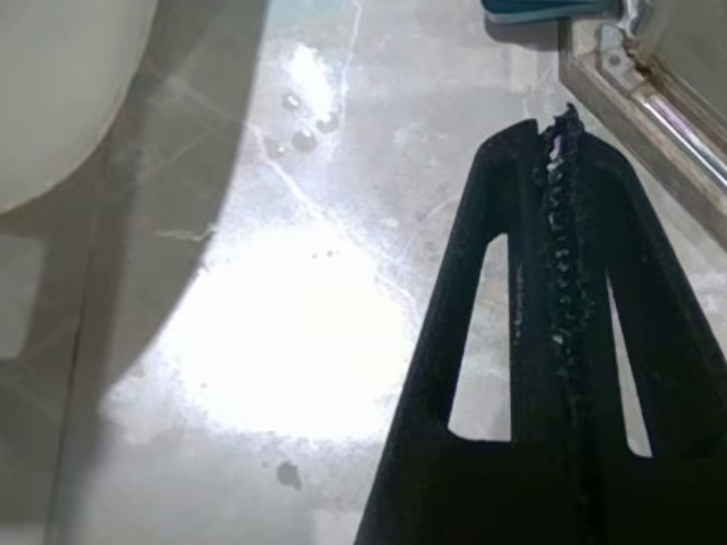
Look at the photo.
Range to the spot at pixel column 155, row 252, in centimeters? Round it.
71
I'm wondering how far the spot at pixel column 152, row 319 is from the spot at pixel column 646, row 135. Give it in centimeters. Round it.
37
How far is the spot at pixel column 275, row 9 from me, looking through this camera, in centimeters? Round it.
75
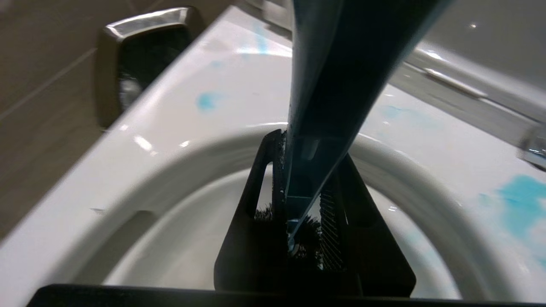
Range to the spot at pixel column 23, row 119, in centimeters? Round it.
43
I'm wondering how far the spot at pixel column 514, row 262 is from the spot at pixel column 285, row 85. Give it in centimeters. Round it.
18
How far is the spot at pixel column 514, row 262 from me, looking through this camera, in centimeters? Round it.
16
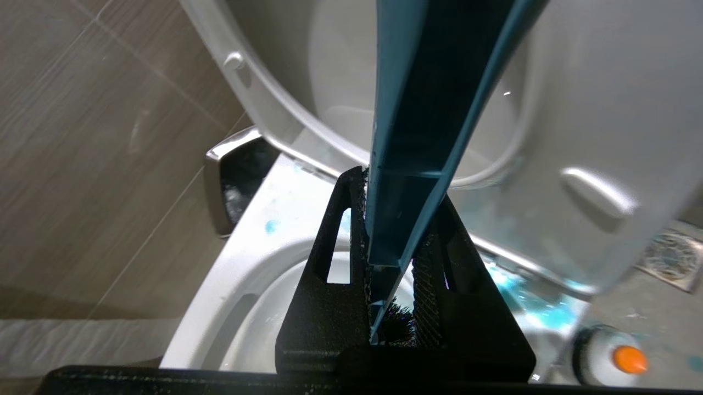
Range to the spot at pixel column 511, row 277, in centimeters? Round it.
36
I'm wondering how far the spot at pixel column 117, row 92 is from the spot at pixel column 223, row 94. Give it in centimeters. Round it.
19
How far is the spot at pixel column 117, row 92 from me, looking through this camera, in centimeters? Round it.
57
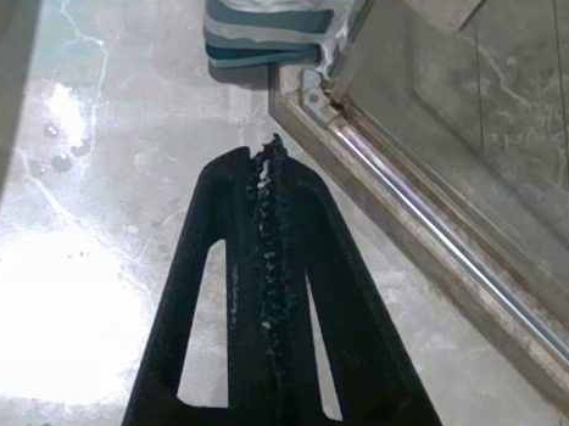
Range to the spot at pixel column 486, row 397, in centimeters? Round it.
69
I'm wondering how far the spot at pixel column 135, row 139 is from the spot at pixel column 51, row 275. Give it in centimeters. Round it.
15
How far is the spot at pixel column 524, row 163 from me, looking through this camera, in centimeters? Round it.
57
